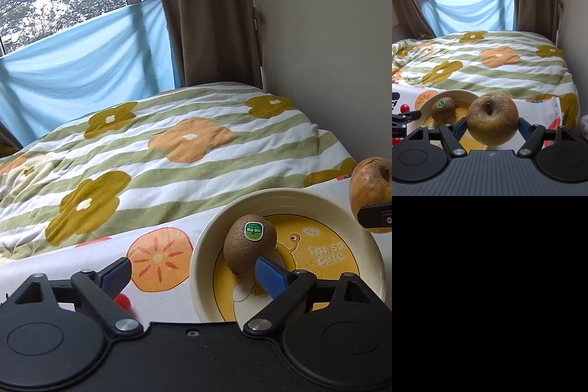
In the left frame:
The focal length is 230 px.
Input: Please compare the surface at 254,182 and the surface at 373,267 and say which is nearer to the camera.
Output: surface at 373,267
Input: Camera-to-brown kiwi @ 250,243 range in m? A rough figure will do. Leave out the unit.
Output: 0.20
Input: Determine the distance from the surface at 254,182 to the brown kiwi @ 250,243. Answer in m. A rough figure will do. Leave out the unit.
Output: 0.39
Input: camera to the surface at 263,114 distance pls
Answer in m. A rough figure will do. Leave out the unit.
Output: 0.82
Input: Looking at this photo, what's the depth of the surface at 345,145 in m? A rough figure will do. Leave out the unit.
Output: 0.80
